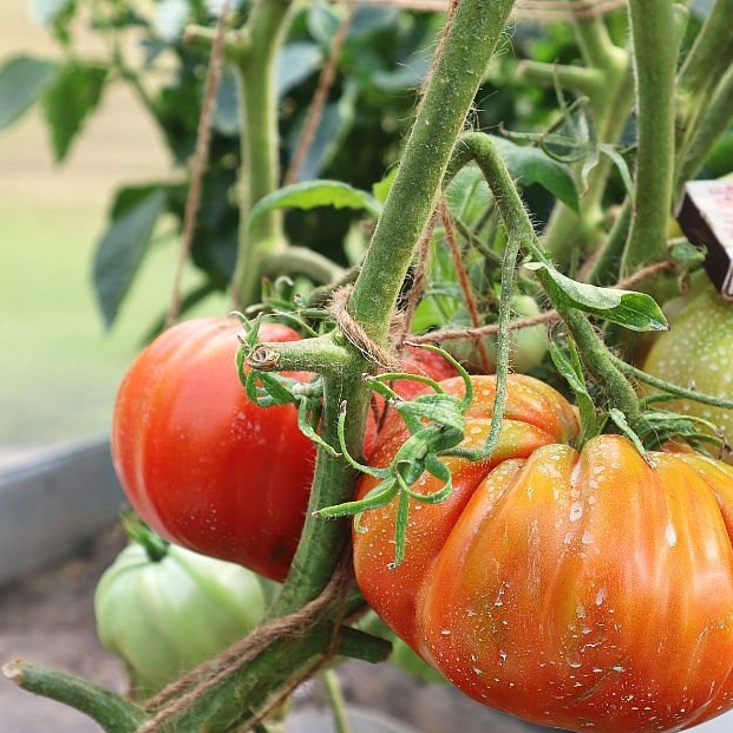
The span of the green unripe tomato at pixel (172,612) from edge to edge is 4.6 centimetres.
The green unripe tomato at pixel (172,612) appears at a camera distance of 54.3 centimetres.
